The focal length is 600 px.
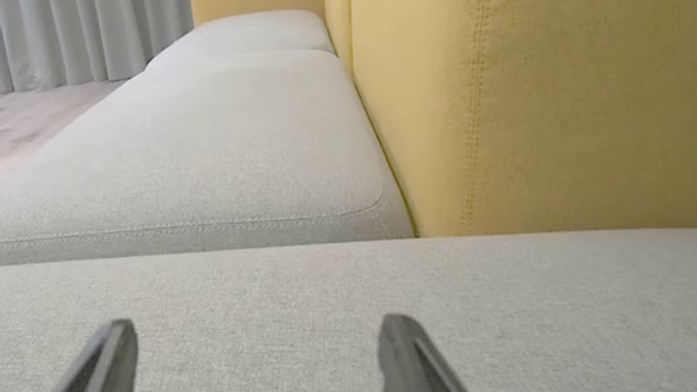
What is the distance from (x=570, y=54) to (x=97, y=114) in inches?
32.08

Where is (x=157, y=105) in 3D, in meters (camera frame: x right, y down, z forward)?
(-0.330, -0.157, 1.027)

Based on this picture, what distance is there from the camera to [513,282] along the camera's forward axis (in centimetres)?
39.9

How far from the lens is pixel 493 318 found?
0.354 meters

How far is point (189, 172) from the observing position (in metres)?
0.701

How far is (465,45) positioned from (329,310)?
30.7cm

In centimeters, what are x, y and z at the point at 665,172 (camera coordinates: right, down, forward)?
(27.6, -1.7, 58.3)

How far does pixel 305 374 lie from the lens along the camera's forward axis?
301 millimetres

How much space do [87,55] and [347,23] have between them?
2.620 meters

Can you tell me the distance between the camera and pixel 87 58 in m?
3.700

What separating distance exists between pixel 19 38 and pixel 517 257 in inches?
156.54

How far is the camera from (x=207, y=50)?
173.5cm

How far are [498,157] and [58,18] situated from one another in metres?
3.711

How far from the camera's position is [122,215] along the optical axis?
2.095 feet

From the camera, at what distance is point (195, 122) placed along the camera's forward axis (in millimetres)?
882

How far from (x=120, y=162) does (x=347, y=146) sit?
29.1 cm

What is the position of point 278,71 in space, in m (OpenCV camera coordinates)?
(-0.145, -0.249, 1.252)

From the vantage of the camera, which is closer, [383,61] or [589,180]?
[589,180]

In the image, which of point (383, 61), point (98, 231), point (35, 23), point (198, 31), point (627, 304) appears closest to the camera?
point (627, 304)

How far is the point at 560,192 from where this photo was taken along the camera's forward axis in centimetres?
58.6

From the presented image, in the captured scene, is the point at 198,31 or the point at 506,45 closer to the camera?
the point at 506,45

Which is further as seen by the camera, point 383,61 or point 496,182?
point 383,61

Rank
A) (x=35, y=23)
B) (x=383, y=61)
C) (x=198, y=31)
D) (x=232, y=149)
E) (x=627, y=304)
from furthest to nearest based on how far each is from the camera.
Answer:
1. (x=35, y=23)
2. (x=198, y=31)
3. (x=383, y=61)
4. (x=232, y=149)
5. (x=627, y=304)
